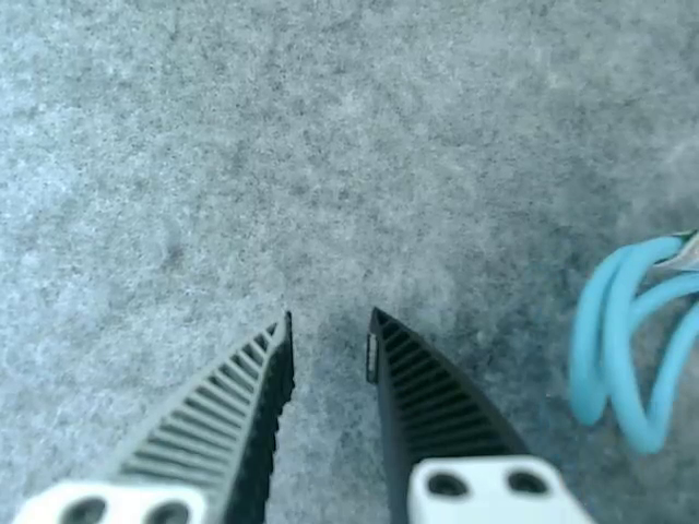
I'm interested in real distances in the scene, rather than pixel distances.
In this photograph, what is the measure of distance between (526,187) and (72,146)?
161 mm

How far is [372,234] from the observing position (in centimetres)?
17.0

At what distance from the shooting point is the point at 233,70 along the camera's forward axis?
18.1 centimetres

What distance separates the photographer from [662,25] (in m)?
0.18

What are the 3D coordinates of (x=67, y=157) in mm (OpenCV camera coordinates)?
(-100, -39, 177)

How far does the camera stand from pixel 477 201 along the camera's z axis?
170mm

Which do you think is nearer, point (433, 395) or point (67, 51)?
point (433, 395)

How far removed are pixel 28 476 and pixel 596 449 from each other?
18.0 cm

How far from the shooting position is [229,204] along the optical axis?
17.3cm

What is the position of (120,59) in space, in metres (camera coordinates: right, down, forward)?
(-0.084, -0.076, 0.183)

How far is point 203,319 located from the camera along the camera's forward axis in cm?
16.6

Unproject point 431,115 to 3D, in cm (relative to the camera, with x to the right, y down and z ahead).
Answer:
(3.0, -5.4, 17.6)

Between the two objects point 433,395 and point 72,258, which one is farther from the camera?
point 72,258

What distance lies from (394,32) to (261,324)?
117mm

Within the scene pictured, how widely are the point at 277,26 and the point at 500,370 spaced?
0.15 metres

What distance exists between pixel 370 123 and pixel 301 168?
0.03 meters

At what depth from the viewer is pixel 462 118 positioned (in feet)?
0.58

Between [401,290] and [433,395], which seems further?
[401,290]

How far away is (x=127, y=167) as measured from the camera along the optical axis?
17.6 centimetres

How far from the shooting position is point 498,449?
0.08m

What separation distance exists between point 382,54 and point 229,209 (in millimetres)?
79
